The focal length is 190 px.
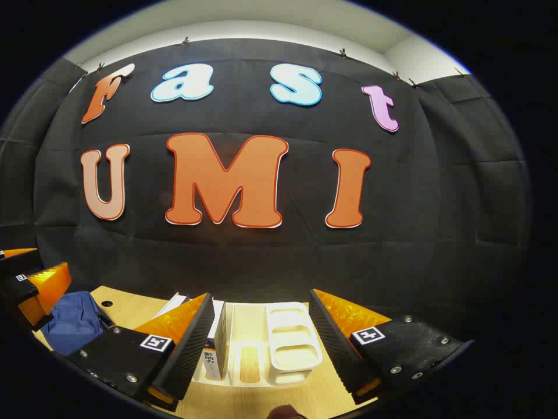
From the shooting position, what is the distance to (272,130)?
533 millimetres

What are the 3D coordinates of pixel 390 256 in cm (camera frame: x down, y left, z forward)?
(22.2, -49.1, 68.1)

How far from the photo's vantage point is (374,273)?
27.21 inches

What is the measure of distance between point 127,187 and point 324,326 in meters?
0.66

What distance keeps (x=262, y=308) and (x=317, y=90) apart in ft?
2.70

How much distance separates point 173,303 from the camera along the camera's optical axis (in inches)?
11.88

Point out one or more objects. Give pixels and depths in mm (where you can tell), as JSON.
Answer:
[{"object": "white bookshelf", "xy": [290, 344], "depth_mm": 290}, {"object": "wooden desk", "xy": [251, 401]}]

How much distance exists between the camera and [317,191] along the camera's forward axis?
0.57 metres

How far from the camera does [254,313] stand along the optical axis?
413 mm

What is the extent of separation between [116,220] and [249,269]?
51.8 cm

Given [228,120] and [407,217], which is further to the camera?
[407,217]

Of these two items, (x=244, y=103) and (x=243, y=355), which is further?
(x=244, y=103)

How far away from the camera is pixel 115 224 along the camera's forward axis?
1.550ft

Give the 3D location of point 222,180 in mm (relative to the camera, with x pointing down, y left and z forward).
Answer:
(-93, 158, 506)

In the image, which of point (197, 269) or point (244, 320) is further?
point (197, 269)

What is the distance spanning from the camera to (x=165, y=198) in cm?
49.3

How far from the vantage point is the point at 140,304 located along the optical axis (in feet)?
1.64

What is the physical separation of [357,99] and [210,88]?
0.56 metres
